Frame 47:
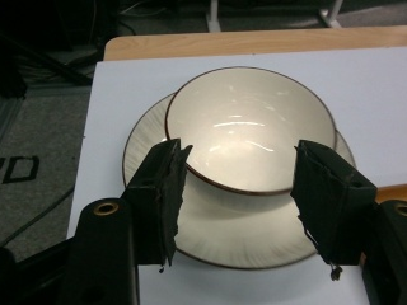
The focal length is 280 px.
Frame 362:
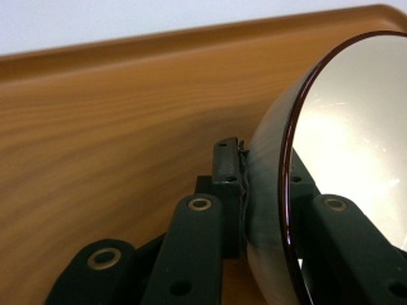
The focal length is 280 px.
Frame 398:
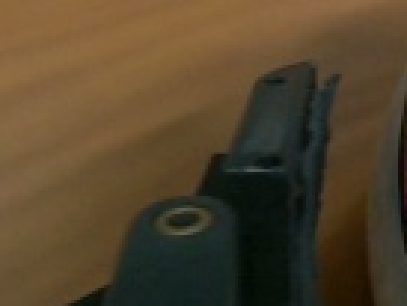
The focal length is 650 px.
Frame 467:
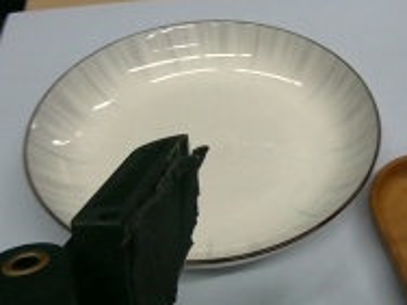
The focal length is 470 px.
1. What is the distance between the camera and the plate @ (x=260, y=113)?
27.9 cm
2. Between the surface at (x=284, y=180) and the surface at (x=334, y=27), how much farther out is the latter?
10.5 cm
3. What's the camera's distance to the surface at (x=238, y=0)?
38.6 cm
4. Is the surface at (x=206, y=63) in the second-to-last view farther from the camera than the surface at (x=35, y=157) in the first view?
no
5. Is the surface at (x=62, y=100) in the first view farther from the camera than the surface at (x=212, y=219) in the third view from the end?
yes
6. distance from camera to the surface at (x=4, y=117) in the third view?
14.5 cm
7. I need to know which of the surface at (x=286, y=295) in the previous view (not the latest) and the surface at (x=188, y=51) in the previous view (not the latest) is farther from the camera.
the surface at (x=188, y=51) in the previous view (not the latest)
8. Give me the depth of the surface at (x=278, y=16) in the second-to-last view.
15.6 cm
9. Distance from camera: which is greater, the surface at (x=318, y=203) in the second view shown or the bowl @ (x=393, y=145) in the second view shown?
the bowl @ (x=393, y=145) in the second view shown
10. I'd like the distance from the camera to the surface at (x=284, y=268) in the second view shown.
6.7 cm
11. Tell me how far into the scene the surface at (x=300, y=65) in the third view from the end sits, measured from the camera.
19.3 cm
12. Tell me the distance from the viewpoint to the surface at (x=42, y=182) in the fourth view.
23.2 cm
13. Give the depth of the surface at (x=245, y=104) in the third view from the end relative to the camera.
16.8 cm
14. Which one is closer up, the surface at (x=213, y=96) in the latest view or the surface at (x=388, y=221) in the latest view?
the surface at (x=388, y=221) in the latest view
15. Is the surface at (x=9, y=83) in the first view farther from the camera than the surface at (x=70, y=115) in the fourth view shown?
yes
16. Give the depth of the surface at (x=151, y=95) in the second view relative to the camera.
15.5 cm
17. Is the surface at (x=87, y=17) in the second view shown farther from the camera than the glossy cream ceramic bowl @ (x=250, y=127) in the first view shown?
no
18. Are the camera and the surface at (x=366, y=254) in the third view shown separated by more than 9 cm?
yes
